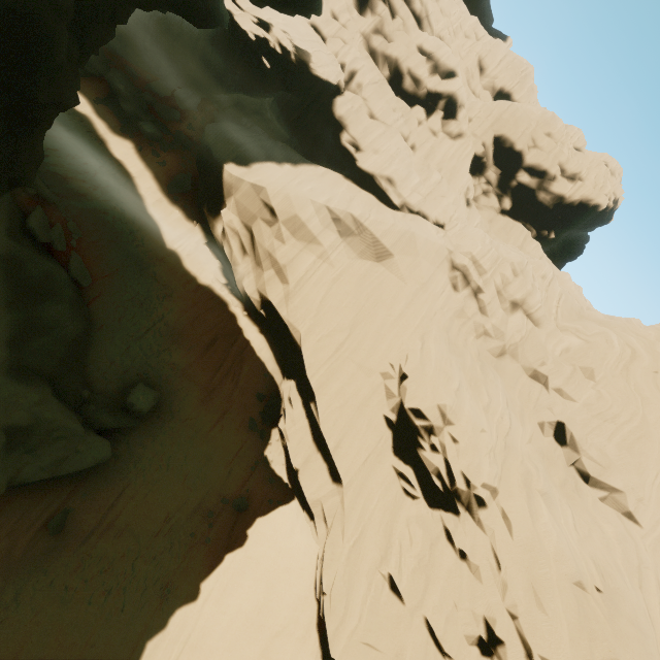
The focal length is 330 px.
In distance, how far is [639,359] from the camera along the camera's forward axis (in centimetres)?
1988

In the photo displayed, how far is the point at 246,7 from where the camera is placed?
19.1m

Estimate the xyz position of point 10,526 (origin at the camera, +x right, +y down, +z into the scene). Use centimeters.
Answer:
(-1061, 653, 1097)

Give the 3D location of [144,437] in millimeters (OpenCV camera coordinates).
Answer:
(-8484, 4939, 15125)

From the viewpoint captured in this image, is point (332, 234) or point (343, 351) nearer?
point (343, 351)

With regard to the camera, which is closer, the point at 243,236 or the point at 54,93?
the point at 54,93

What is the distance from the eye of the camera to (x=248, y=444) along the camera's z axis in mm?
18297

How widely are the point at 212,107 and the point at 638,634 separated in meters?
39.2

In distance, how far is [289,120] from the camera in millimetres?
26578

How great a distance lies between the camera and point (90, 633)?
1176 cm

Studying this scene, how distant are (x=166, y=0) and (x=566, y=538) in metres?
24.2

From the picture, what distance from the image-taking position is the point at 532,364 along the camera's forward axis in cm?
2038

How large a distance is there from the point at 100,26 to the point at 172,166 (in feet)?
50.2

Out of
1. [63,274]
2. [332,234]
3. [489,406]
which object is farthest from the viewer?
[332,234]

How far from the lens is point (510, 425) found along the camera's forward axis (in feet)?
57.9

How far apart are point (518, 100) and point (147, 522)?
48986 mm

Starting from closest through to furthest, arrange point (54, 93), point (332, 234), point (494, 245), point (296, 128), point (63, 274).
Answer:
point (54, 93) → point (63, 274) → point (332, 234) → point (494, 245) → point (296, 128)

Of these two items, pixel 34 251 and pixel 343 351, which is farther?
pixel 343 351

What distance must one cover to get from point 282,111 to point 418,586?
1253 inches

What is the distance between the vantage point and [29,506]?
11359 mm

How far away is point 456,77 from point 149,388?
31766mm

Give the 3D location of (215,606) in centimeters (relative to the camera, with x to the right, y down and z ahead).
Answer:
(-497, 1197, 1427)

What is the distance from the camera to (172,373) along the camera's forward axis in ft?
57.1
